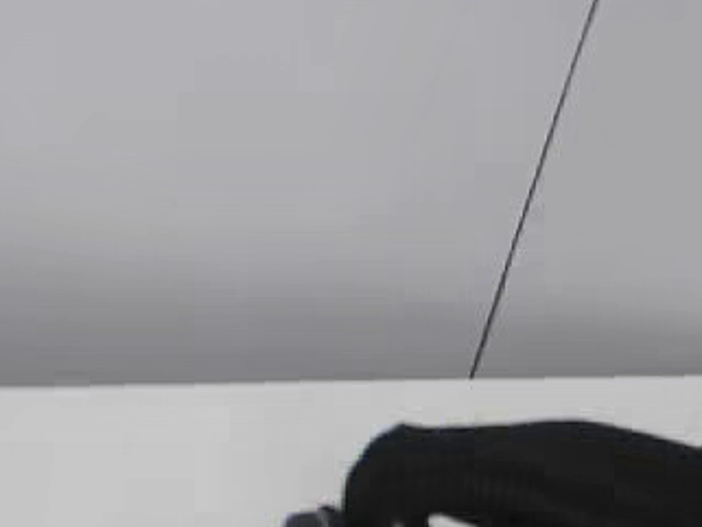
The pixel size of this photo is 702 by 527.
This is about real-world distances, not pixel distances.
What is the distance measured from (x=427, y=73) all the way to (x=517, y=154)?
0.086 m

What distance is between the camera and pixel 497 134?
662 millimetres

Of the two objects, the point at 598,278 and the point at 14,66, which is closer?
the point at 14,66

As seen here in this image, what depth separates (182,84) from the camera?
58.3cm

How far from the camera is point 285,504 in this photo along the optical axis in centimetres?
51.1

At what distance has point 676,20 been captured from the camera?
2.187ft

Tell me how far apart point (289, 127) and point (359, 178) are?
5.6 cm

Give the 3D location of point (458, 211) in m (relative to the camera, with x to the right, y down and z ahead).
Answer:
(0.068, -0.033, 0.679)

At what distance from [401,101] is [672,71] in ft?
0.597

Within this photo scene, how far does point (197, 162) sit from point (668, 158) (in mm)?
314

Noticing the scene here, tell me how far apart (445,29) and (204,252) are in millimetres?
190

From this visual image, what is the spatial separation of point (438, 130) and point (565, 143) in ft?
0.294

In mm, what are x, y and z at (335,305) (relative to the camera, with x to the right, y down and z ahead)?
(-10, 26, 681)

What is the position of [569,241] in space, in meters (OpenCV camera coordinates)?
(0.146, -0.014, 0.719)

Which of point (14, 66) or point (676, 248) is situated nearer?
point (14, 66)

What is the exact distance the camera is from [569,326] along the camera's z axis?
75.3cm

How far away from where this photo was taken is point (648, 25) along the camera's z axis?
2.172ft

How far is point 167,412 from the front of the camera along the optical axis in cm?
55.7

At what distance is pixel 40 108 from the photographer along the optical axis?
56.3cm

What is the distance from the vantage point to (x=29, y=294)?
60.7 centimetres
